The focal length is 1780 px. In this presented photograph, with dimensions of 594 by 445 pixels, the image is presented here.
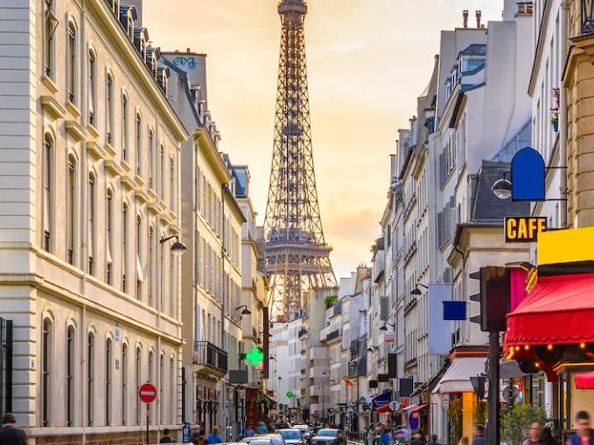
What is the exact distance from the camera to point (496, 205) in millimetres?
53812

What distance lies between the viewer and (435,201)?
74.9 metres

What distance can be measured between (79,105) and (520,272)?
65.1 ft

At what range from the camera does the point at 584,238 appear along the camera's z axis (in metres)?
23.9

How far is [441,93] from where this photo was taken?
75.5 metres

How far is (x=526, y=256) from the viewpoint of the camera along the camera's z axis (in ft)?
168

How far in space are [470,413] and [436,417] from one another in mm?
12927

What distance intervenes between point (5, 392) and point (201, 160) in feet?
135

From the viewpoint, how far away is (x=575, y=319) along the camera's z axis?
22.1 m

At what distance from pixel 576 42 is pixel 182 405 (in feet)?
155

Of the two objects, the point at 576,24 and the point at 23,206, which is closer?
the point at 576,24

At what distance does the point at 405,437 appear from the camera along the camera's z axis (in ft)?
211

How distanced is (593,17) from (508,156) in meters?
30.0

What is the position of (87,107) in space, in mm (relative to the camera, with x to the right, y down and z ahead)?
(-5280, -2894, 44842)

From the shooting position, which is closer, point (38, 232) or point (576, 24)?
point (576, 24)

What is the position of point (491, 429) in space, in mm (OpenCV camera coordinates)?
(2401, 2563, 22037)

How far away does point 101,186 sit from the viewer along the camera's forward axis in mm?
47371

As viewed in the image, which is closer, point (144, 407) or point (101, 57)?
point (101, 57)

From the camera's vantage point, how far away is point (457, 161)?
208 feet

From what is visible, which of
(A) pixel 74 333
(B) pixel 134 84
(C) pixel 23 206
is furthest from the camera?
(B) pixel 134 84

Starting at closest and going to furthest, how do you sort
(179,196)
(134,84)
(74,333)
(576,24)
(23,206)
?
(576,24) → (23,206) → (74,333) → (134,84) → (179,196)

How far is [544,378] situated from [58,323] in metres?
12.5

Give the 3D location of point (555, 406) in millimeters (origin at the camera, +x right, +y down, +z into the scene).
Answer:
(4091, 2916, 28161)
